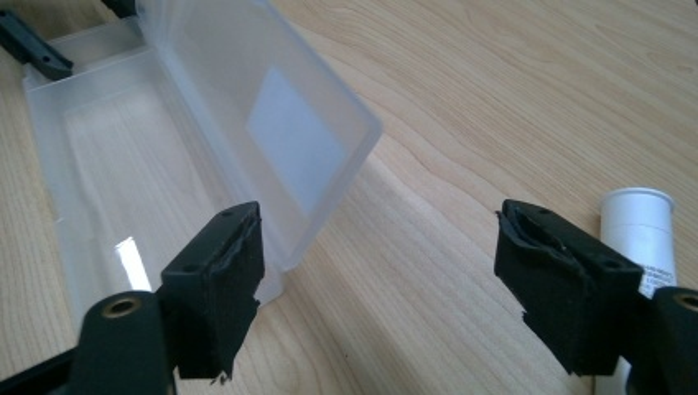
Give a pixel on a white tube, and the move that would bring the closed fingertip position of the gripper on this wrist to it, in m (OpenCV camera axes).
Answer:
[639,229], offset (0.109, 0.007, 0.031)

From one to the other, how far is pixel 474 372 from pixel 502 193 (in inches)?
3.43

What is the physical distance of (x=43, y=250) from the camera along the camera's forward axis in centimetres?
16.3

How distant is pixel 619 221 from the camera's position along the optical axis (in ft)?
0.492

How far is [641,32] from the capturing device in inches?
9.93

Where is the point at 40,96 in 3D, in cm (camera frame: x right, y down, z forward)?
(-18.8, -6.2, 21.7)

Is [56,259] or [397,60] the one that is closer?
[56,259]

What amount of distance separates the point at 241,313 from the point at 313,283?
2.97 inches

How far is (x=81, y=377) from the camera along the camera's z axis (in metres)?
0.050

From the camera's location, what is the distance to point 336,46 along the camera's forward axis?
0.243 metres

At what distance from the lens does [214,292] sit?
0.224ft

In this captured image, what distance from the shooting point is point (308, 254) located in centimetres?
16.3

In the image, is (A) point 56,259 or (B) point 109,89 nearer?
(A) point 56,259

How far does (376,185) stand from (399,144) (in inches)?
1.21

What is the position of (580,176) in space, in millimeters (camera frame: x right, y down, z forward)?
(121, -11, 186)

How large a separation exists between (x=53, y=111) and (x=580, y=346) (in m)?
0.273

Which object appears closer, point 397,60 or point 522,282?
point 522,282

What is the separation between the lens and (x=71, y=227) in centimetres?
17.0
